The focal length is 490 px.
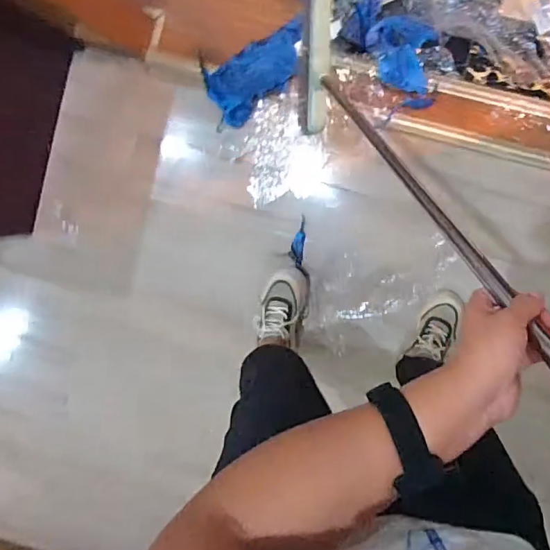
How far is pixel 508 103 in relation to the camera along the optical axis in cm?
103.0

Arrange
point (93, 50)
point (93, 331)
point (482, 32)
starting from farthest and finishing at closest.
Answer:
point (93, 331) → point (93, 50) → point (482, 32)

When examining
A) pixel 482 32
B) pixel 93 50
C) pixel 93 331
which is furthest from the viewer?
pixel 93 331

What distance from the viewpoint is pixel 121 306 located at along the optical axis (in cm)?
133.6

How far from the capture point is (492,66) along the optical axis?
1017 millimetres

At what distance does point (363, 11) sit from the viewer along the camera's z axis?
3.361 feet

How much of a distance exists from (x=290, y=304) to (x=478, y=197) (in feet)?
1.722

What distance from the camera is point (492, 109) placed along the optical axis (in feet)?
3.441

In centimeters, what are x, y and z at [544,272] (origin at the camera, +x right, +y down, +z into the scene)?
(65.1, -0.6, 110.6)

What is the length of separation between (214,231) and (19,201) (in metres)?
0.979

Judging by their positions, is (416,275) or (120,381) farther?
(120,381)

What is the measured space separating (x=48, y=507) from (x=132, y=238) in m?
0.675

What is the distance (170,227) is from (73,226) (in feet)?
0.800

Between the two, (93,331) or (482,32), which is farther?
(93,331)

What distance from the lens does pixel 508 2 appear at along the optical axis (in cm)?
97.4

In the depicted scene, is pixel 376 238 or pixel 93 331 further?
pixel 93 331

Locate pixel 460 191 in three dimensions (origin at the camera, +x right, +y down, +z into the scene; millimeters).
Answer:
(461, -208, 1138)

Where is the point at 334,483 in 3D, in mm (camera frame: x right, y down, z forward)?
(41, 129, 333)

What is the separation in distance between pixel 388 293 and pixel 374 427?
84.4cm

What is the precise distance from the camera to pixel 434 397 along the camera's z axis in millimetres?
345

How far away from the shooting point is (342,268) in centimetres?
117.5

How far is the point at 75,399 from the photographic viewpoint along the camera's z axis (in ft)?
4.539

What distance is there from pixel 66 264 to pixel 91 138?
32.6 centimetres
